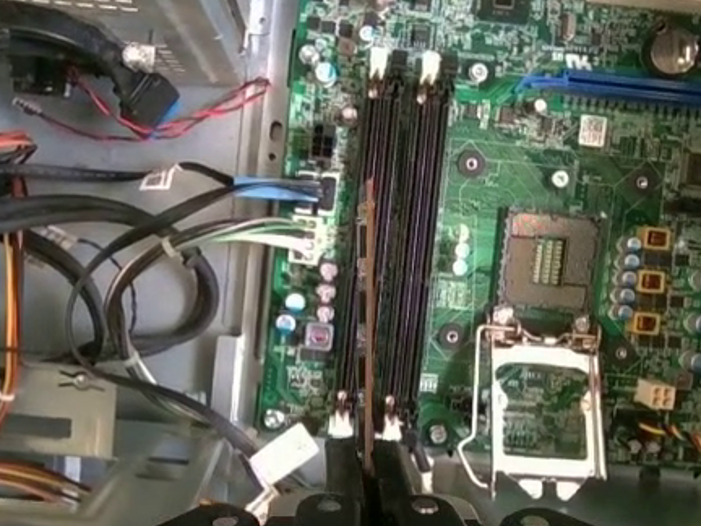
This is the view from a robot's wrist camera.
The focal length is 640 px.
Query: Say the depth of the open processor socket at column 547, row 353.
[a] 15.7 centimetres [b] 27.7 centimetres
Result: b
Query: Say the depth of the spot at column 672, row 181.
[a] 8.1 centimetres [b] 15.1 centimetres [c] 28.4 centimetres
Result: c
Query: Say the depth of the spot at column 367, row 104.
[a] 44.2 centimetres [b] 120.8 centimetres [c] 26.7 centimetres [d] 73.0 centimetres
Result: c
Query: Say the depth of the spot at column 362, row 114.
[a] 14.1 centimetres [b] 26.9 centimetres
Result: b
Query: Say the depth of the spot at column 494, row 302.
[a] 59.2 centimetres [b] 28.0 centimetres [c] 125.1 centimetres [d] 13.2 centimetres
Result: b
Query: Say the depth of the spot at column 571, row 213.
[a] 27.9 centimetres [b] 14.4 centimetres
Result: a
